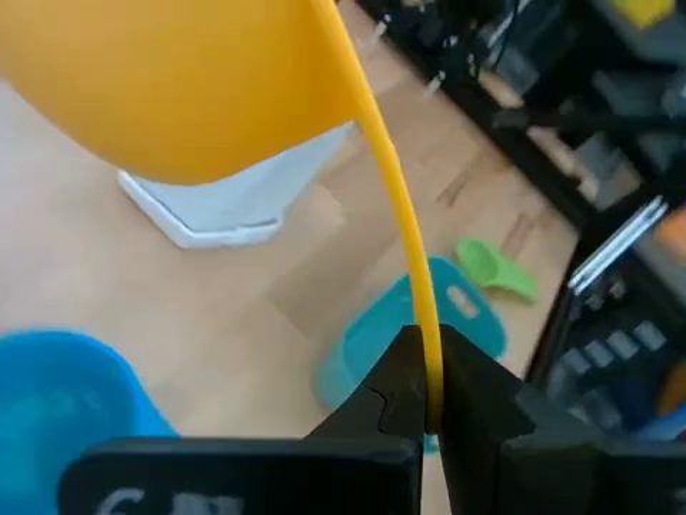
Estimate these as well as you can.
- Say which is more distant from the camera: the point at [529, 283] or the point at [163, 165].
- The point at [529, 283]
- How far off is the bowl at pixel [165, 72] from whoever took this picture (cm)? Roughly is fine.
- 8 centimetres
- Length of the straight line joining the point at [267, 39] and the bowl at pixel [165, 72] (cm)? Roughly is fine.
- 2 centimetres
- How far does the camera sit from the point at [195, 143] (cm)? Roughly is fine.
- 9 centimetres
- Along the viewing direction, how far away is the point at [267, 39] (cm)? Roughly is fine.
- 7 centimetres
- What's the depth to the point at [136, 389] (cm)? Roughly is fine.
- 25 centimetres
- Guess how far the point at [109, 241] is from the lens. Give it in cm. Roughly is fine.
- 33 centimetres
